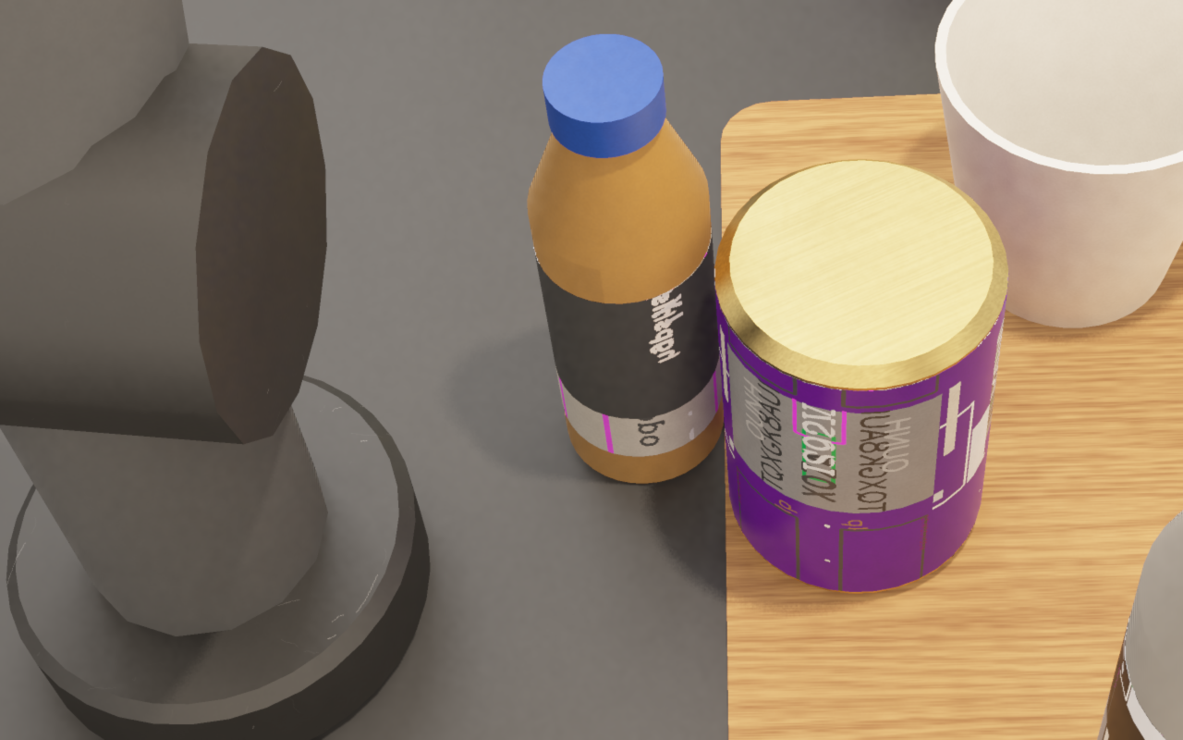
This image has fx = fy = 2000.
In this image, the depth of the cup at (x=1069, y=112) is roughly 63.4 centimetres.
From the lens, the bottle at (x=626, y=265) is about 51.6 centimetres away.
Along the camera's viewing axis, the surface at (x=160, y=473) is 48.3 centimetres out.
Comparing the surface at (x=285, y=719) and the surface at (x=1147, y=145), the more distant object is the surface at (x=1147, y=145).
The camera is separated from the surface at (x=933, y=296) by 49.5 centimetres.
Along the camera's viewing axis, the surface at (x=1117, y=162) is 64.0 centimetres out.
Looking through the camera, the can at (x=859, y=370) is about 48.5 centimetres away.
